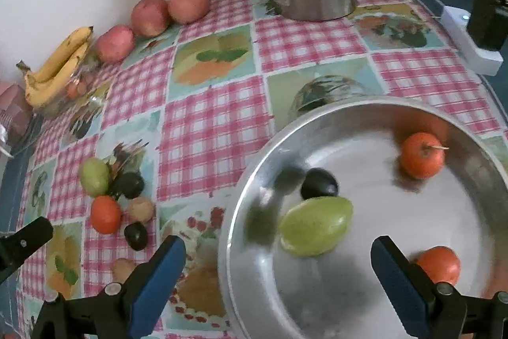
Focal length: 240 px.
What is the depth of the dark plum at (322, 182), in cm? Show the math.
Physical span ≈ 2.5 cm
Edge pixels: (302, 184), (337, 181)
Span in pixels = √((337 − 302)² + (184 − 181)²) = 35 px
Depth = focal length × physical span ÷ span in pixels = 240 × 2.5 ÷ 35 = 17.1 cm
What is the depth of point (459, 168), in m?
0.160
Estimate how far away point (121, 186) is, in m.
0.207
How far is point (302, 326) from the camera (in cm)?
14.9
